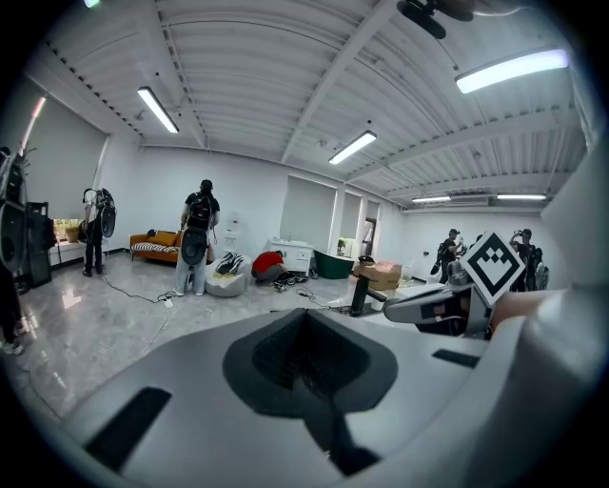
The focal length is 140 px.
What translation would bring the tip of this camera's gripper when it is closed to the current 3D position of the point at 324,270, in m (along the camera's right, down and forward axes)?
(0.497, 0.650, 3.265)

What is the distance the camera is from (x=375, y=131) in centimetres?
181.7

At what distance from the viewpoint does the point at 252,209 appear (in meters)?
3.23

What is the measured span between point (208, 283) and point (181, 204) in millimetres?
2281

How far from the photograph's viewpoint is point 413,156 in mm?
1935

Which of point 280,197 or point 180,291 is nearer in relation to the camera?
point 180,291

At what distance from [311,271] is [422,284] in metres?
3.68

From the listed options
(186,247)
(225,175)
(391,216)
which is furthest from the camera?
(391,216)

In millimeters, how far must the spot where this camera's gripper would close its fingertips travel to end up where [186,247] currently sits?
1951

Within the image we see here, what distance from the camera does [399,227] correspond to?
4.97 meters

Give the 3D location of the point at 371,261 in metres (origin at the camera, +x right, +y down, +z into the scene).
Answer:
(1.841, 0.565, 3.670)

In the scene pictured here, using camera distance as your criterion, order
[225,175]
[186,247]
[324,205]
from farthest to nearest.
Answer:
[324,205] → [225,175] → [186,247]

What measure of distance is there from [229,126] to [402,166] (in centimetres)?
362.6

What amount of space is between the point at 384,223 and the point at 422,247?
1.68 meters

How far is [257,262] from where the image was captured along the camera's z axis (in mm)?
2445

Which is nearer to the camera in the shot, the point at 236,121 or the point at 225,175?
the point at 236,121

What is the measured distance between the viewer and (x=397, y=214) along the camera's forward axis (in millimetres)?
4880

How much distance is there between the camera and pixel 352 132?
197.8cm

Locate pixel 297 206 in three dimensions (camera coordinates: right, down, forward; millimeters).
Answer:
(-167, -884, 3605)

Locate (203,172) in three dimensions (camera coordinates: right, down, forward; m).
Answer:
(-2.354, -1.611, 2.767)

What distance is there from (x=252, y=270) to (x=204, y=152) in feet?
9.90

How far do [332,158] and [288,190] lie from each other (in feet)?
4.60

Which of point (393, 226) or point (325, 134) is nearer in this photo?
point (325, 134)

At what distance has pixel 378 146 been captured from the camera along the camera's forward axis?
2194 millimetres

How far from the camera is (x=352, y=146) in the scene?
1.93 meters

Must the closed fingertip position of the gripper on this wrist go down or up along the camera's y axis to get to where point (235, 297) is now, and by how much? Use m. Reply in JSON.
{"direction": "down", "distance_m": 0.764}

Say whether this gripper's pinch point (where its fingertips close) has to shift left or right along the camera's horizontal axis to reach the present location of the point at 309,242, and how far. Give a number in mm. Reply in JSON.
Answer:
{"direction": "right", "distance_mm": 149}
